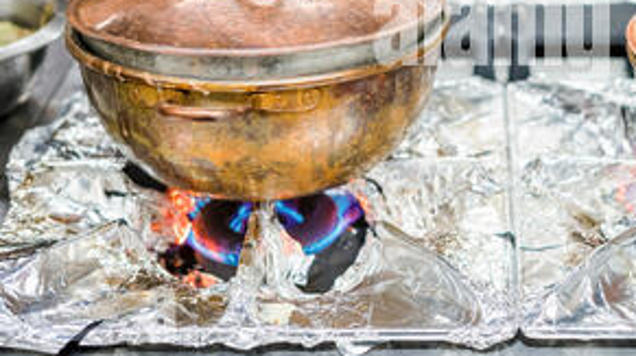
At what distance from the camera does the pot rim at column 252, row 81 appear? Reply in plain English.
The distance between the lens and the pot rim at column 252, row 81 is 151.3 cm.
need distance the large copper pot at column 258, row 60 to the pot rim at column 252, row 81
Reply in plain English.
The Euclidean distance from the large copper pot at column 258, row 60 to the pot rim at column 252, row 81 measures 2.0 cm.
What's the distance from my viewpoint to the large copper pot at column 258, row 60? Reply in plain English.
In camera coordinates, the large copper pot at column 258, row 60 has a depth of 151.1 cm.
